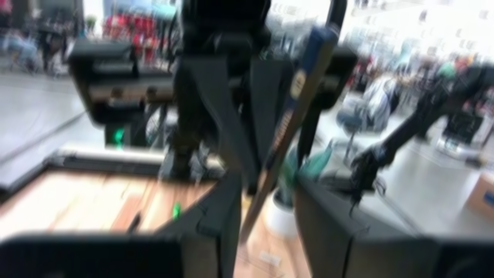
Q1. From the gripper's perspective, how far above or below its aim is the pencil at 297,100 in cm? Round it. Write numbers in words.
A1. four centimetres up

